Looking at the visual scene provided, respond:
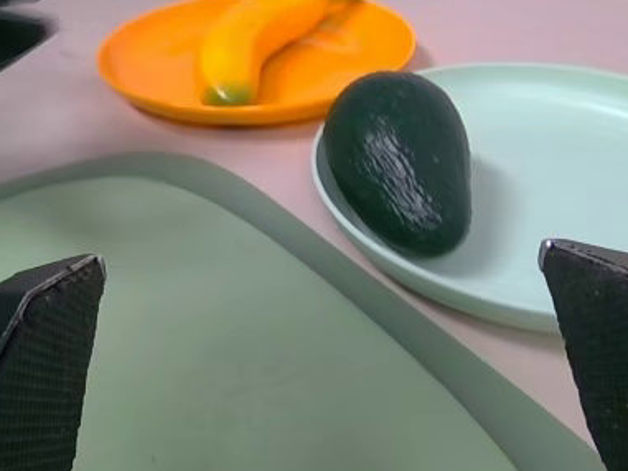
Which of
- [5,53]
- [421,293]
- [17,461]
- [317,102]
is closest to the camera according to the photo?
[17,461]

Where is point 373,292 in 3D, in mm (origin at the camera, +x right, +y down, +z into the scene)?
(22, 21, 246)

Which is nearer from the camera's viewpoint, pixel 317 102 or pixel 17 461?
pixel 17 461

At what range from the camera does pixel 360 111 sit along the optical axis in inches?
10.64

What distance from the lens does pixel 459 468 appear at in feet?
0.613

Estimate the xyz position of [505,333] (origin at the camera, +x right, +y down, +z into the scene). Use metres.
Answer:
(0.065, 0.034, 0.228)

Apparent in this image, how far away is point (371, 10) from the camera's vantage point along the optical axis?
44.7 centimetres

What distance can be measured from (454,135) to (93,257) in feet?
0.632

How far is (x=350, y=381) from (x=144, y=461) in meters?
0.069

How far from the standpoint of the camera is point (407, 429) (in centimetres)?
19.8

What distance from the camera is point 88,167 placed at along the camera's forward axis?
0.322 metres

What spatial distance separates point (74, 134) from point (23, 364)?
0.309 meters

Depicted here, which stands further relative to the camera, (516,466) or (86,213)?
(86,213)

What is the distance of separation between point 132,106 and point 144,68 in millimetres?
48

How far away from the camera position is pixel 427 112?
0.265 metres

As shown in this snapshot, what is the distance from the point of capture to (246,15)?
393mm

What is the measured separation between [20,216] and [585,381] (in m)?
0.263

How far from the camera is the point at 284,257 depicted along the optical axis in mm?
261

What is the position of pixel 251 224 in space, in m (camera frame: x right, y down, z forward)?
(-0.027, -0.005, 0.279)

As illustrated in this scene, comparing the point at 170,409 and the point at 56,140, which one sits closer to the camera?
the point at 170,409

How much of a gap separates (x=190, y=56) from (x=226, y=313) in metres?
0.252

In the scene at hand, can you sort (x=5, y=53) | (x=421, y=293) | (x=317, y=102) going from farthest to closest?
(x=317, y=102) → (x=421, y=293) → (x=5, y=53)

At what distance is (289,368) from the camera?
0.217 metres
